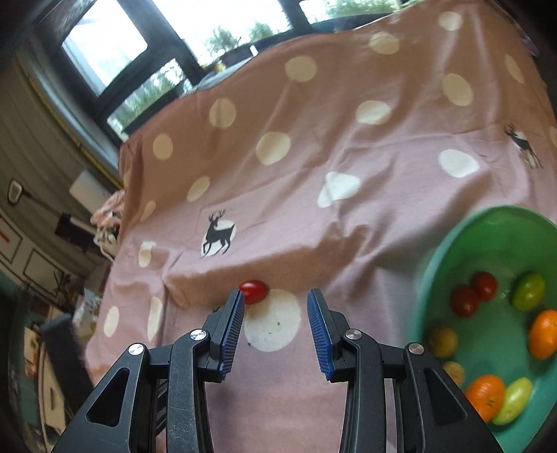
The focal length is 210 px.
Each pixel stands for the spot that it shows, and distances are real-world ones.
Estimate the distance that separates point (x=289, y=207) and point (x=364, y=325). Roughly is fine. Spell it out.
nineteen centimetres

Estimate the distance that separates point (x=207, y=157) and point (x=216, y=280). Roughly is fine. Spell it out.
thirty-three centimetres

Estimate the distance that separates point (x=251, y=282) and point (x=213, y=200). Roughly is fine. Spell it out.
twenty-two centimetres

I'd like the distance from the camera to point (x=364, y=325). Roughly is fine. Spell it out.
sixteen centimetres

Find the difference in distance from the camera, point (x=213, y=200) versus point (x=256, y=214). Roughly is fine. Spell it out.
seven centimetres

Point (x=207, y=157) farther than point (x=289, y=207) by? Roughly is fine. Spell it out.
sixteen centimetres

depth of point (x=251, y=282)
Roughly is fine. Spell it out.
twenty-three centimetres

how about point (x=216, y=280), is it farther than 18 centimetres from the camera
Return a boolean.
true

